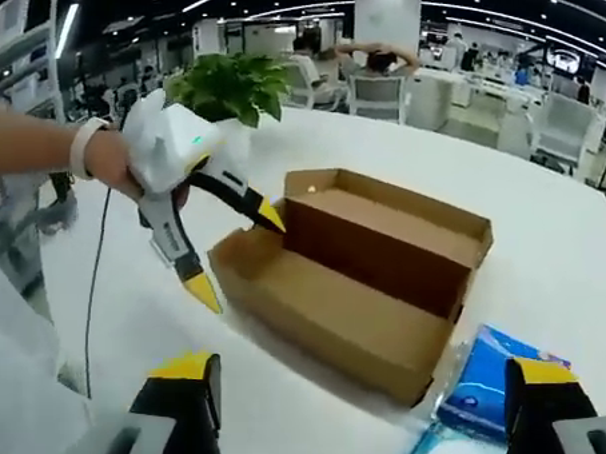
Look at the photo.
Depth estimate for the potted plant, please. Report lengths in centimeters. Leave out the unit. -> 63.7
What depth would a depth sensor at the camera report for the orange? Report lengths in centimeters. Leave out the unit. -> can't see any orange
